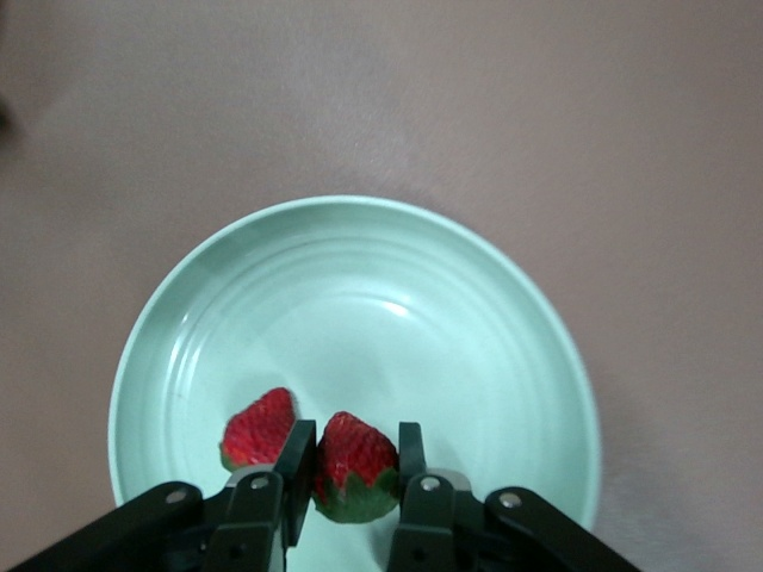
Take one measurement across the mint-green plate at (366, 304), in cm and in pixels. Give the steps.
Physical size ≈ 18.5 cm
Opposite edges: (127, 344), (582, 366)
Size in the image = sqrt((582 - 127)^2 + (366 - 344)^2) = 456 px
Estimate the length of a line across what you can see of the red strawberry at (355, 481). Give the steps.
Physical size ≈ 3.2 cm
Opposite edges: (355, 417), (355, 522)
Size in the image = 522 - 417 = 105 px
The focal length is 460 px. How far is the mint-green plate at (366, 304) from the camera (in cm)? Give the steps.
Distance = focal length * physical size / size in the image = 460 * 18.5 / 456 = 18.7 cm
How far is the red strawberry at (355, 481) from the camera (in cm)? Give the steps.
Distance = focal length * physical size / size in the image = 460 * 3.2 / 105 = 14.0 cm
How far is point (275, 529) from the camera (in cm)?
9.4
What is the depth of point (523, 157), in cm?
20.0
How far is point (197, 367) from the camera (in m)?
0.210
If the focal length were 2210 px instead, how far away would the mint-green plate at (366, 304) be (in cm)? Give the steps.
Distance = focal length * physical size / size in the image = 2210 * 18.5 / 456 = 89.7 cm
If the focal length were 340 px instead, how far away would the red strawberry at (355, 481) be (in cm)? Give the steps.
Distance = focal length * physical size / size in the image = 340 * 3.2 / 105 = 10.4 cm
